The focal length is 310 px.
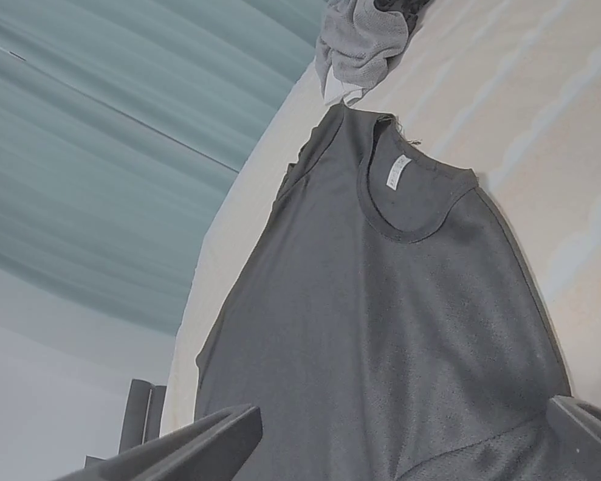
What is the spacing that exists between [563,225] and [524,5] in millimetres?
234

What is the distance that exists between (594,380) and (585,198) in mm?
85

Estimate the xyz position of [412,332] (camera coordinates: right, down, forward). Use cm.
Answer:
(6.5, 5.5, 17.5)

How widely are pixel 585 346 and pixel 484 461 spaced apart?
0.220 ft

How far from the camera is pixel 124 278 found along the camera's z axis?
2.292 metres

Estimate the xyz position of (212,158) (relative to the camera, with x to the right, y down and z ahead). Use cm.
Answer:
(-49.5, -44.6, 176.9)

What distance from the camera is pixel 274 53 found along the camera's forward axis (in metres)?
1.450

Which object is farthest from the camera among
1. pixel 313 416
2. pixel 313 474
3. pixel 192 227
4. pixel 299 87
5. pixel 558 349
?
pixel 192 227

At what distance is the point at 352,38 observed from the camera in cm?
41.1

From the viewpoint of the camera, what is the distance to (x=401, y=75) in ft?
1.173

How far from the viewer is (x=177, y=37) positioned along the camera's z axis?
1.395 metres

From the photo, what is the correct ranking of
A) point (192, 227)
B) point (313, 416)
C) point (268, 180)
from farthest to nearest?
1. point (192, 227)
2. point (268, 180)
3. point (313, 416)

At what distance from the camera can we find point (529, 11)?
18.7cm

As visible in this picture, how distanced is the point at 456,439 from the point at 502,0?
38.1 cm

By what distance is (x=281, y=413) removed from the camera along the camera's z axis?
276 mm

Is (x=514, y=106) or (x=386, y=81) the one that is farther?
(x=386, y=81)

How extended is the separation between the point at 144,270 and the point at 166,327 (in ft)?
2.167

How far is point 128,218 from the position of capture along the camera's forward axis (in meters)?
1.980

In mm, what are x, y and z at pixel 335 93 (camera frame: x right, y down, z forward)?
(45, -228, 471)

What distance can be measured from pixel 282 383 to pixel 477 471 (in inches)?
8.61

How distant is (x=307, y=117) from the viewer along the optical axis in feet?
2.328

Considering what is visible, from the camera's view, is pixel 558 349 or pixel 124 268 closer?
pixel 558 349

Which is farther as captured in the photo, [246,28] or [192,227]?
[192,227]
